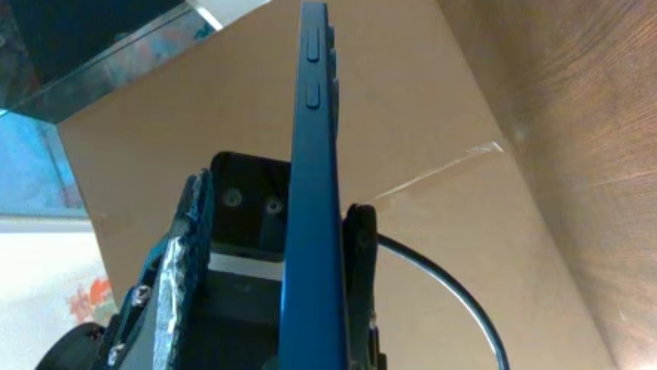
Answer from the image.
Input: Which has more distance from the camera: the point at (351, 158) or the point at (269, 320)?
Output: It would be the point at (351, 158).
Input: Say how far the point at (391, 152) is from the point at (427, 42). I need it in cm.
Output: I get 19.5 cm.
Input: farther from camera: the point at (587, 85) than the point at (427, 42)? Write 1 for yes and 0 for no.
Output: 0
Input: how far past the point at (150, 364) is the point at (391, 152), depth-wise
I need it in cm.
Output: The gap is 69.4 cm.
Input: Can you tell how far the point at (436, 220) is from the camera, in cm?
Output: It's 80.8 cm away.
Input: Distance between the point at (150, 364) and the point at (269, 320) please
I need it in cm.
Output: About 5.0 cm apart.
